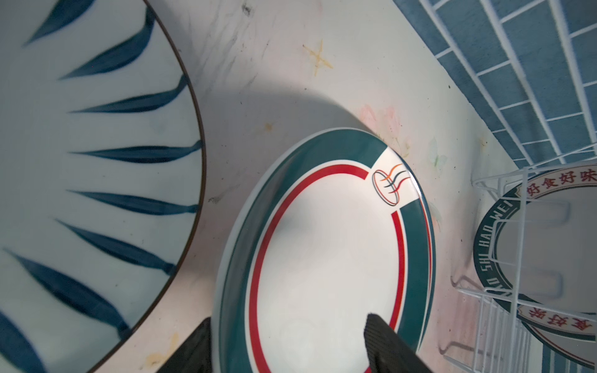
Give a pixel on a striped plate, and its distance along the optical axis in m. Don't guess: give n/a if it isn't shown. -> column 97, row 162, 0.10 m
